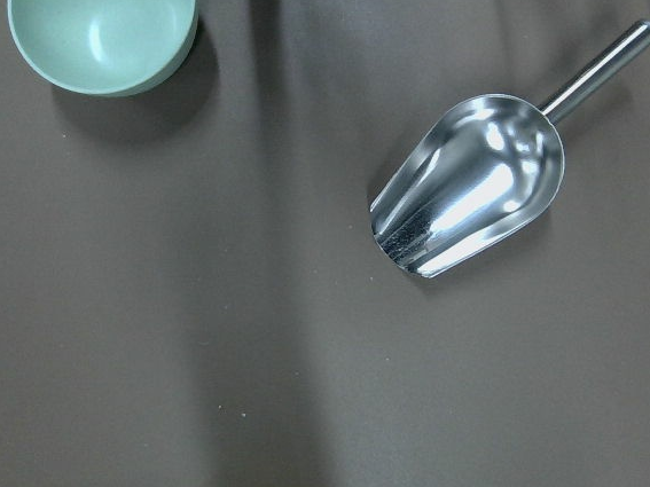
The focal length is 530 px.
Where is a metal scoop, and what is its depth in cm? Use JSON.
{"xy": [472, 191], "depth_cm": 39.1}
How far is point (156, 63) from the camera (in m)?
0.42
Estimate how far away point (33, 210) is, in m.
0.42
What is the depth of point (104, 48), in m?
0.42
